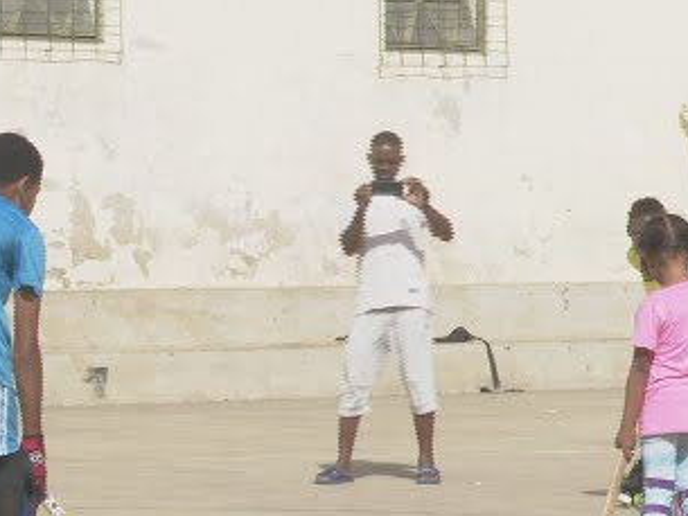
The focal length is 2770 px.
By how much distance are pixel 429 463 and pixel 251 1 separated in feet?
30.1

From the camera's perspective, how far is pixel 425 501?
13.9 m

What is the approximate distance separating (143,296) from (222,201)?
51.3 inches

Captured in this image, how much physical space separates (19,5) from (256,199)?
8.35ft

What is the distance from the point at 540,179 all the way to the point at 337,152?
1.97 m

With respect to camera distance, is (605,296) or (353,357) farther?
(605,296)

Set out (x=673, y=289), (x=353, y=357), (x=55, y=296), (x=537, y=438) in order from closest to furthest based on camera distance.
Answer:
(x=673, y=289) → (x=353, y=357) → (x=537, y=438) → (x=55, y=296)

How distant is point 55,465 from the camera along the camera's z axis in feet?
53.5

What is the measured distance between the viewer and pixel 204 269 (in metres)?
23.1

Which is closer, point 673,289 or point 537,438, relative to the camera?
point 673,289

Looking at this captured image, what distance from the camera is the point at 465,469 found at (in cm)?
1567

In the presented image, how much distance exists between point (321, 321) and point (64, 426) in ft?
13.5

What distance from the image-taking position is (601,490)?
1424 cm

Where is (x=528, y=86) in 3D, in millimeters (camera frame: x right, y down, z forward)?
(1627, -1507, 24379)

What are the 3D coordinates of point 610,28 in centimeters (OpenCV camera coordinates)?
(237, -205, 2469)

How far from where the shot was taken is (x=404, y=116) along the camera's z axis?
23816 millimetres

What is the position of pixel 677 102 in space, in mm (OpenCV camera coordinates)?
(3013, -1405, 24985)

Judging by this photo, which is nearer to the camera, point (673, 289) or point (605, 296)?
point (673, 289)

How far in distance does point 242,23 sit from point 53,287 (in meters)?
2.81

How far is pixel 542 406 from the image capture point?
69.2ft

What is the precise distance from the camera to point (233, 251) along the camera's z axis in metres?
23.2

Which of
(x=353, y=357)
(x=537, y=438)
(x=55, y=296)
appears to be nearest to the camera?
(x=353, y=357)

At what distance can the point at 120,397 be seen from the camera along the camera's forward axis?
21.6 m
